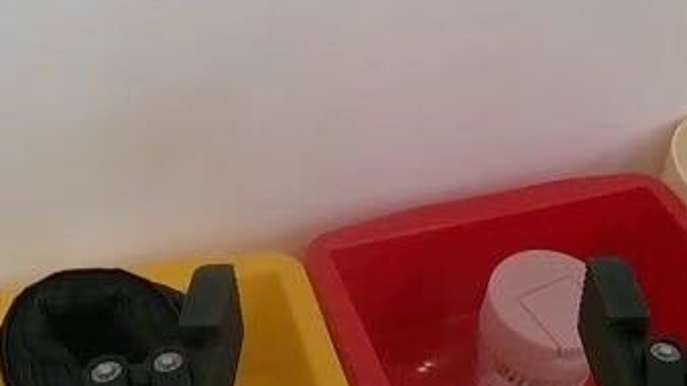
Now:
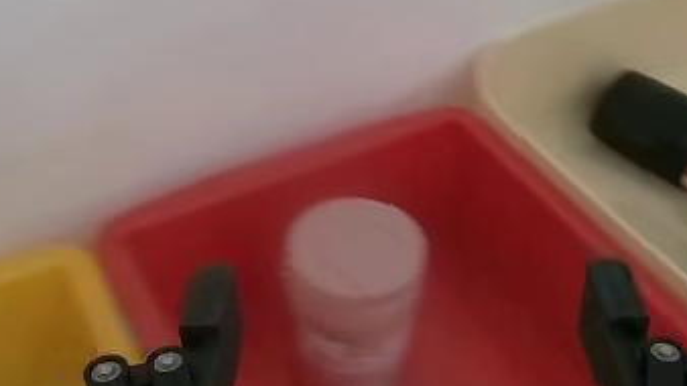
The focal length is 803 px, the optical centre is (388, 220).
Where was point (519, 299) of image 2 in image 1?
hidden
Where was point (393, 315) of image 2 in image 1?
[575, 368]
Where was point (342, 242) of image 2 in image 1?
[538, 292]
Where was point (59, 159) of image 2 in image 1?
[296, 177]
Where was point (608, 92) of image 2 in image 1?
out of view
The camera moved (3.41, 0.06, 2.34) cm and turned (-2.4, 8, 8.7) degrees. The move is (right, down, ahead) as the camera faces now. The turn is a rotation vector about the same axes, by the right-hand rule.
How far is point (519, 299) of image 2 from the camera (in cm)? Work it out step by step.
Same point in image 1: hidden, so can't triangulate
Depth by eye ≈ 39.3 cm
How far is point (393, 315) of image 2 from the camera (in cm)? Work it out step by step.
Same point in image 1: (575, 368)
Lens distortion: small
With the camera's turn undone = (575, 368) rotated by (2.4, -8, -8.7) degrees = (476, 310)
Disparity in x = 476 - 393 = 83 px
Pixels from centre = 476 - 388 = 88 px
Depth = (focal length × move right - pixels from centre × move ahead) / disparity = (803 × 3.41 - 88 × 2.34) / 83 = (2738.23 - 205.92) / 83 = 2532.31 / 83 = 30.5 cm
